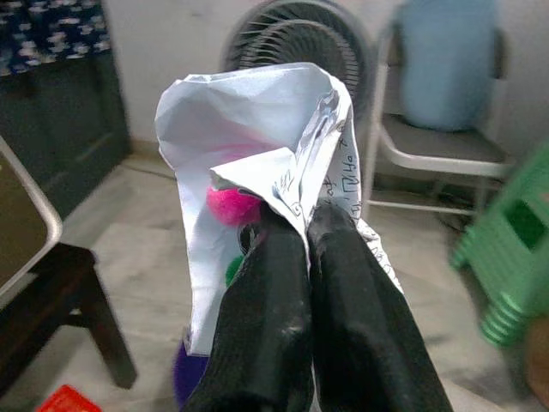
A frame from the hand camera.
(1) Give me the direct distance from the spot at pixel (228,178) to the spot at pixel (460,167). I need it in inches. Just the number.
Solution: 41.3
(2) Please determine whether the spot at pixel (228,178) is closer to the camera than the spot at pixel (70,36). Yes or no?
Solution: Yes.
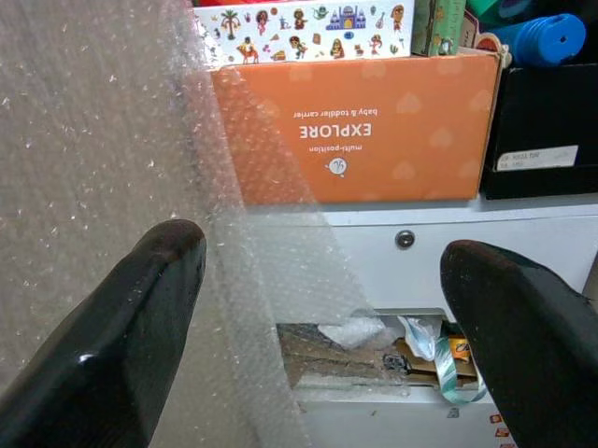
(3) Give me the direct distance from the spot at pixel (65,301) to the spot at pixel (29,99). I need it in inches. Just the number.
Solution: 3.4
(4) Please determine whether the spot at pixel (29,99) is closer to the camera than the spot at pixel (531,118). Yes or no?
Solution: Yes.
